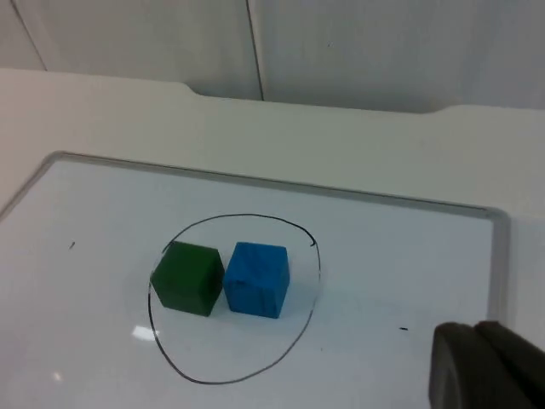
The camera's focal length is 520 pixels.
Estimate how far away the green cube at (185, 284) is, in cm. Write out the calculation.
True span: about 6.7 cm
Opposite edges: (180, 310), (194, 244)
Span in the image = sqrt((194 - 180)^2 + (310 - 244)^2) = 67 px
Distance from the camera = focal length * true span / span in the image = 520 * 6.7 / 67 = 52.0 cm
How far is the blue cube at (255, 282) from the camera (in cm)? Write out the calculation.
True span: about 6.9 cm
Opposite edges: (250, 314), (262, 244)
Span in the image = sqrt((262 - 250)^2 + (314 - 244)^2) = 71 px
Distance from the camera = focal length * true span / span in the image = 520 * 6.9 / 71 = 50.5 cm
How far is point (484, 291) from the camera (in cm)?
49.8
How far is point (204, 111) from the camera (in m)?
0.768
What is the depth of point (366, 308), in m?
0.499
